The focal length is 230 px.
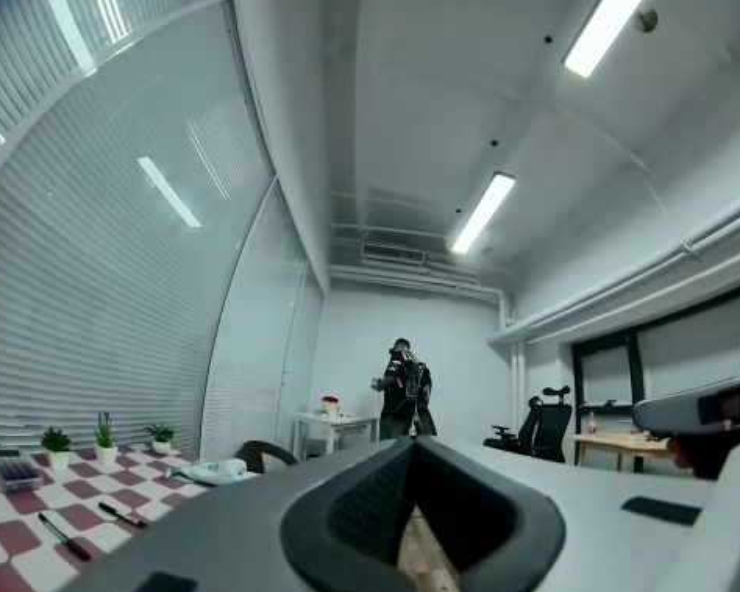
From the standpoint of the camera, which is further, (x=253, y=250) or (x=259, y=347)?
(x=259, y=347)

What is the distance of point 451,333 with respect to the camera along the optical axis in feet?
11.645

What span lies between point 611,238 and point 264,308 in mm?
3332

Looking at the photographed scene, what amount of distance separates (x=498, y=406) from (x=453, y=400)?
2.554 ft

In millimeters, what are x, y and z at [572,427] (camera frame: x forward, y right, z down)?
(2061, 2546, 1678)

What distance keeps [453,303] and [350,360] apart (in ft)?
6.333

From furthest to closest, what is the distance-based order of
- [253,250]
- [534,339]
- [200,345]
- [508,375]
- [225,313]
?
[508,375] → [534,339] → [253,250] → [225,313] → [200,345]

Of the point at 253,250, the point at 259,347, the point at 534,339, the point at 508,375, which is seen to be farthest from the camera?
the point at 508,375

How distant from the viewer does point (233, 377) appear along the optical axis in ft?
4.144

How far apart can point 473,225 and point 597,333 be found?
1.952 metres

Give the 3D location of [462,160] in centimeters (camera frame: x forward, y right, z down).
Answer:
(223.8, 94.7, -149.0)

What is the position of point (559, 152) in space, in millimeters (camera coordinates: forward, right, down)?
(1695, 1797, -1494)

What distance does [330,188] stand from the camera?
9.424ft

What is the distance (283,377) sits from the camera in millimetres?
2060

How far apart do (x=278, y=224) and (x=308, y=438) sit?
93.54 inches

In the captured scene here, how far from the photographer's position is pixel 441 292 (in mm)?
3863

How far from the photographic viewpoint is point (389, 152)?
234.6 cm

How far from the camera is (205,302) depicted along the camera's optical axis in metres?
1.021

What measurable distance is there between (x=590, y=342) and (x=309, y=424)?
3722 mm

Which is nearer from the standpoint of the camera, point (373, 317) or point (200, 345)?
point (200, 345)

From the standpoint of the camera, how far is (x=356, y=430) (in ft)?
8.395

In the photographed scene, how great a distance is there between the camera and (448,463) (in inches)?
2.83

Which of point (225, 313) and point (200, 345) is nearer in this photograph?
point (200, 345)
